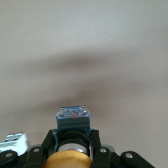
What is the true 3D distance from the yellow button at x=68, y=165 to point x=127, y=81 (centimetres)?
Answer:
20.2 centimetres
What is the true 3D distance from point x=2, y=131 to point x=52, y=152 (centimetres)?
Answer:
20.3 centimetres
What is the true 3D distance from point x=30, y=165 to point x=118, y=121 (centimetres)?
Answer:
22.6 centimetres
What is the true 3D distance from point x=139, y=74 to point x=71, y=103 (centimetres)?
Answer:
13.7 centimetres
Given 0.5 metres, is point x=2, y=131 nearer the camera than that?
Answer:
yes
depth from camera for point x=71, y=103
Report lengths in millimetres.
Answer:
282 millimetres
